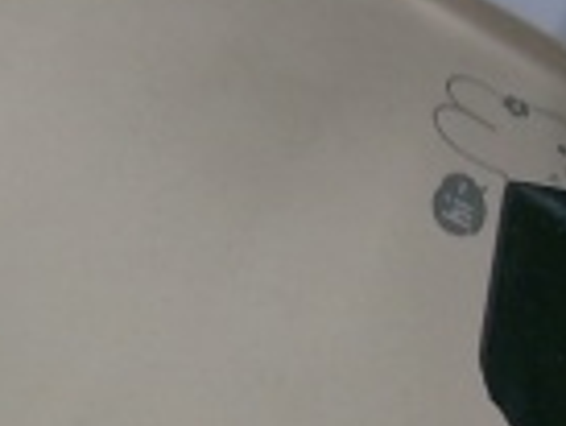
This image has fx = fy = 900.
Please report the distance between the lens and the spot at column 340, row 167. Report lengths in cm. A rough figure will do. Approx. 31 centimetres.
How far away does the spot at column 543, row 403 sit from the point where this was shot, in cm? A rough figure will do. Approx. 10 centimetres.
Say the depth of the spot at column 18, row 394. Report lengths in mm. Approx. 210 millimetres.
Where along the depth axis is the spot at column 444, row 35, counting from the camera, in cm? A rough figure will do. Approx. 39 centimetres.
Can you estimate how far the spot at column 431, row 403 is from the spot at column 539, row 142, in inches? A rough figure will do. Approx. 6 inches.
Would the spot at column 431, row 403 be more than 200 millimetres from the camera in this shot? Yes.
